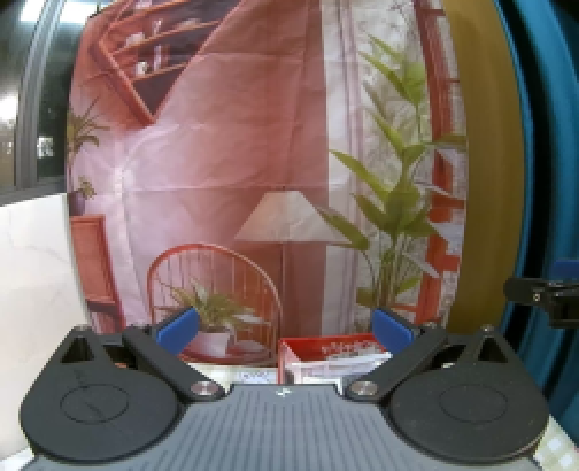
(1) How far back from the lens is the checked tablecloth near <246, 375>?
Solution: 625 mm.
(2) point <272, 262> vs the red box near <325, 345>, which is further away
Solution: Point <272, 262>.
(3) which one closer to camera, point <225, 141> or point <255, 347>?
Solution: Point <225, 141>.
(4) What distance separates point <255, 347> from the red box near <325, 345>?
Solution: 250 mm.
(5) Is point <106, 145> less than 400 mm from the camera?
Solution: No.
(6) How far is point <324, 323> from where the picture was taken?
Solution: 726 mm.
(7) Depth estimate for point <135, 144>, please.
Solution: 632 mm.
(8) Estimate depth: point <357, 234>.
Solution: 647 mm.
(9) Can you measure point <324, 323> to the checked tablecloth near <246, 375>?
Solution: 256 mm.
